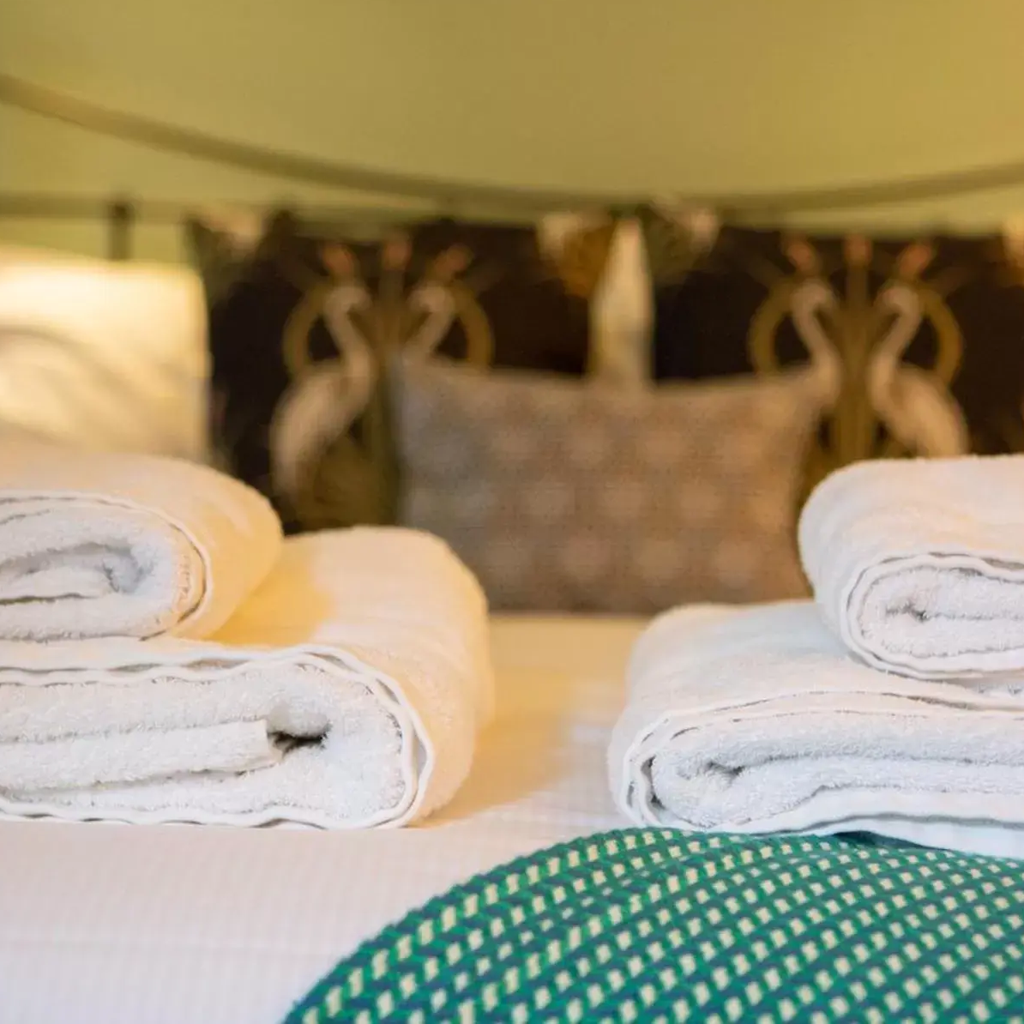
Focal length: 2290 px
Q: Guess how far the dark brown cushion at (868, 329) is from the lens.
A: around 239 cm
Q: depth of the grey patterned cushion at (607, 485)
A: around 225 cm
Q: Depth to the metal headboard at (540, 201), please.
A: around 282 cm
